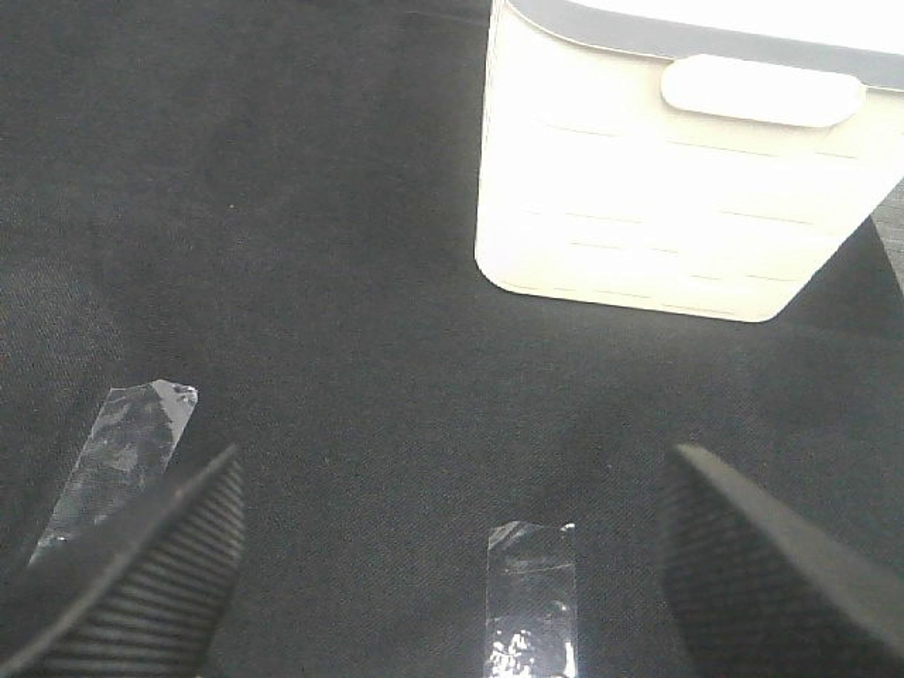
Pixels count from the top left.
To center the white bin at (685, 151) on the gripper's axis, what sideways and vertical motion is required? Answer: Right by 12.2 cm, up by 2.2 cm.
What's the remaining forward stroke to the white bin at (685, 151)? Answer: About 25.8 cm.
